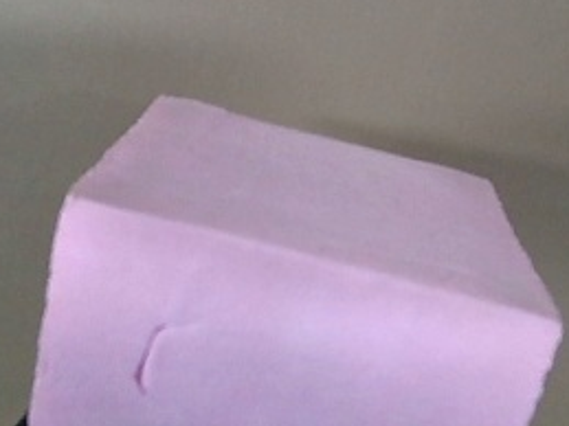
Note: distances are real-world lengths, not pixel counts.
* **pixel column 313, row 240 → pixel column 464, row 365 length:** 25 millimeters
* **pixel column 187, row 304 camera depth:** 109 millimeters
* **pixel column 313, row 240 camera depth:** 111 millimeters
